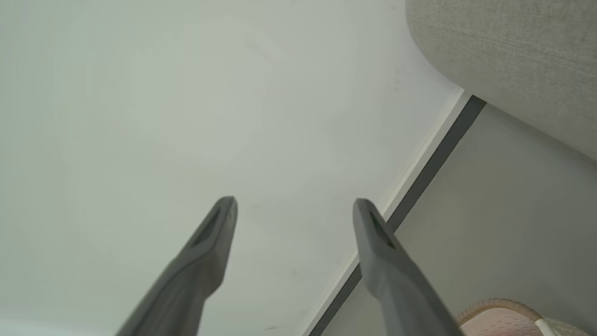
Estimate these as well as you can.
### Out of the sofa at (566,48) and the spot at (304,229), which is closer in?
It looks like the sofa at (566,48) is nearer.

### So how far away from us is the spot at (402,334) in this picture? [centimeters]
6.4 cm.

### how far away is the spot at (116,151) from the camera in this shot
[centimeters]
It's about 57.6 cm away.

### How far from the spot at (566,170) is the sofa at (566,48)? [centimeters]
About 37.2 cm, straight-line.

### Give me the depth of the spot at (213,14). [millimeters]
Maybe 482 mm.

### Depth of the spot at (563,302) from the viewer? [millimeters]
About 387 mm from the camera.

